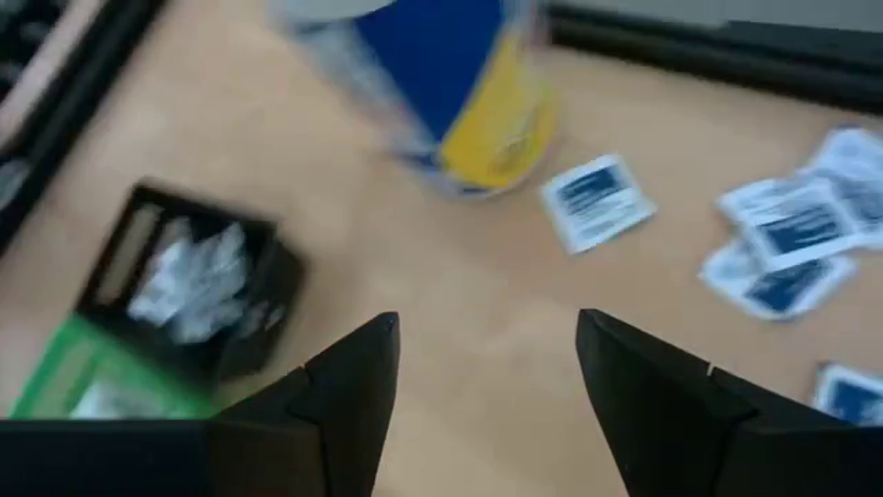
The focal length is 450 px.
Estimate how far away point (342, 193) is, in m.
0.327
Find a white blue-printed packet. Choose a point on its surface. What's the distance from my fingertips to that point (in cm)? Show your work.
Where the fingertips would meet: pixel (486, 328), depth ~ 10.9 cm
White blue-printed packet: pixel (596, 202), depth ~ 25.8 cm
Ahead = object depth - fingertip depth = 25.8 - 10.9 = 14.9 cm
Right of the fingertips ~ 7.8 cm
Down from the fingertips ~ -4.7 cm
Distance = sqrt(ahead**2 + right**2 + down**2) = sqrt(14.9**2 + 7.8**2 + (-4.7)**2) = 17.5 cm
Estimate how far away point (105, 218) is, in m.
0.416
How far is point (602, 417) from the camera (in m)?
0.092
